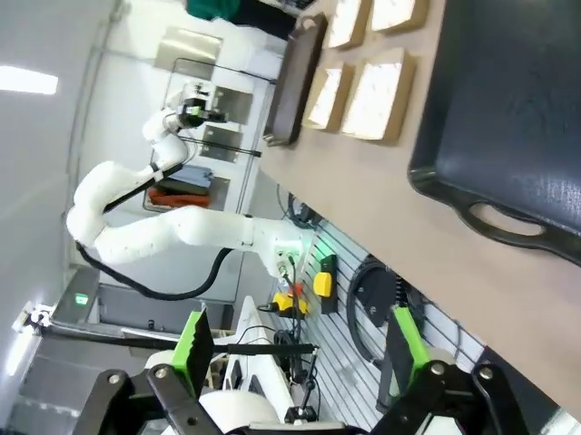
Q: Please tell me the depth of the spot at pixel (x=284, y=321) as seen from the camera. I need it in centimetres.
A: 100.1 centimetres
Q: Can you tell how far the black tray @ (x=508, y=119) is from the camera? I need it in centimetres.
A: 26.5 centimetres
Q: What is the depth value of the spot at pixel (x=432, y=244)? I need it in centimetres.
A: 35.4 centimetres
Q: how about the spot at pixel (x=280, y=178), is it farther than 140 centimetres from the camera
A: no
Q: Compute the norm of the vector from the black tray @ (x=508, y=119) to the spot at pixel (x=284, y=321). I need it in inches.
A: 34.4 inches
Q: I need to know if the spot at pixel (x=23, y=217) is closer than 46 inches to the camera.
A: no
